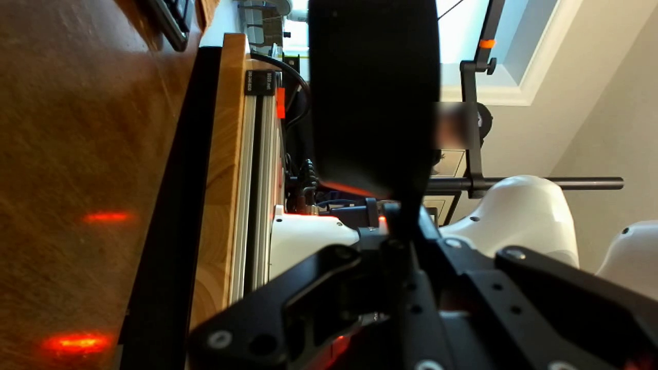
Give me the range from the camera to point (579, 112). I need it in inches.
Around 104.7 inches.
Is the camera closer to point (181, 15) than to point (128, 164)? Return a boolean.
False
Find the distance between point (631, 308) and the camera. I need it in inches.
About 3.7 inches.
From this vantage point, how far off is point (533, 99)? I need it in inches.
It's roughly 100.6 inches from the lens.
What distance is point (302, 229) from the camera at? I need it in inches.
Somewhere near 17.4 inches.
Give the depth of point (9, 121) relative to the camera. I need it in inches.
Maybe 5.5 inches.
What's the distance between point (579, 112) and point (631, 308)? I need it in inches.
Looks like 122.3 inches.
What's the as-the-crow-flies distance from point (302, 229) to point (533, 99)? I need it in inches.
approx 102.9 inches
